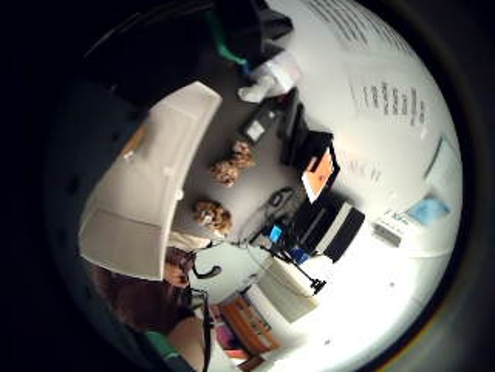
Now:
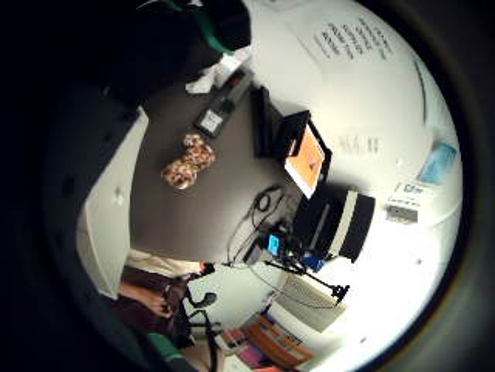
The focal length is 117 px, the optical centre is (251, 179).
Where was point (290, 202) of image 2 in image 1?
[295, 201]
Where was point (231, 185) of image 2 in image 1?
[257, 183]
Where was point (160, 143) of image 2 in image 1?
[209, 141]
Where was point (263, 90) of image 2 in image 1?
[302, 108]
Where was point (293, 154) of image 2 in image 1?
[311, 169]
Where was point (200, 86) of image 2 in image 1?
[252, 95]
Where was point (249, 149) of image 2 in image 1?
[277, 156]
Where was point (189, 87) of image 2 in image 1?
[242, 93]
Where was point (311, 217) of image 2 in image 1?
[308, 217]
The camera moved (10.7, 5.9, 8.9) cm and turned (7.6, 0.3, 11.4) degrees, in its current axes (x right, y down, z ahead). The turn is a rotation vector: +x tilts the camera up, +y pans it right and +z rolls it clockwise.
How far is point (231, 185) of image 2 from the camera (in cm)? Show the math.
Same point in image 1: (257, 183)
Lens distortion: small
Without the rotation = (257, 183) rotated by (-7.6, -0.3, -11.4) degrees = (259, 197)
Shift in x = 259 - 231 = 28 px
Pixels from centre = 259 - 251 = 8 px
Depth = (focal length * move right - pixels from centre * move ahead) / shift = (117 * 10.7 - 8 * 8.9) / 28 = (1251.9 - 71.2) / 28 = 1180.7 / 28 = 42.2 cm
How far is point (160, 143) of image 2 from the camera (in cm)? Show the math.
Same point in image 1: (209, 141)
Lens distortion: too large to triangulate
Depth ~ 26.7 cm
